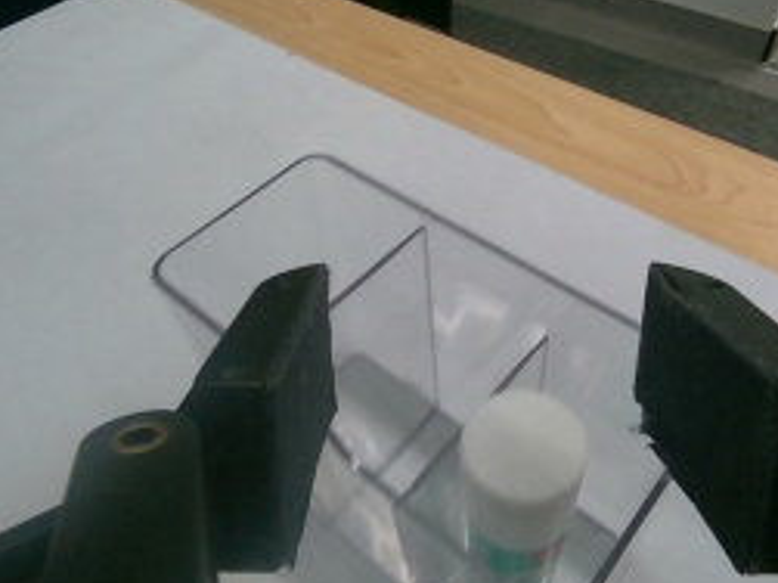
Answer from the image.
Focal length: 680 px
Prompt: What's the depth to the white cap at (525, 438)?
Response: ~13.5 cm

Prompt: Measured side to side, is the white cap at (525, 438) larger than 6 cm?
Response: no

